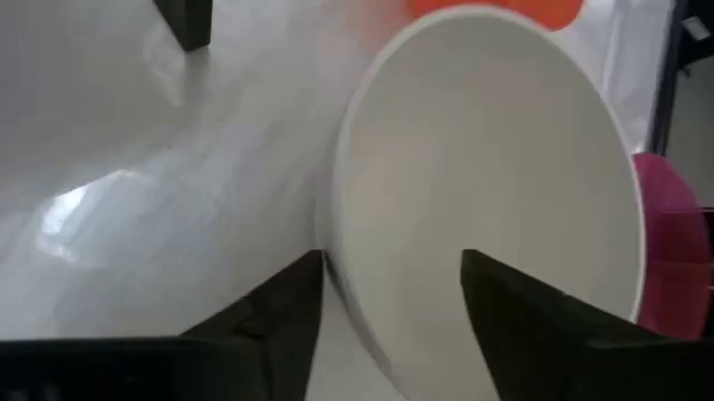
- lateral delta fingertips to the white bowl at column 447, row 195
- Maybe 3.6 centimetres to the right.
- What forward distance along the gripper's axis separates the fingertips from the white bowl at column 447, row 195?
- 8.4 centimetres in the pointing direction.
